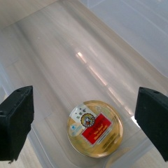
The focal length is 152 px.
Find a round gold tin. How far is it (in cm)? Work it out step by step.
Location: (94, 127)
Endpoints: (95, 100), (95, 157)
Span in the image = 157 − 100 = 57 px
Actual span ≈ 6.9 cm
Distance from the camera = focal length × actual span / span in the image = 152 × 6.9 / 57 = 18.4 cm
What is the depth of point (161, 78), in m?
0.24
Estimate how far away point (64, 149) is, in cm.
20.6
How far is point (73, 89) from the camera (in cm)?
24.4
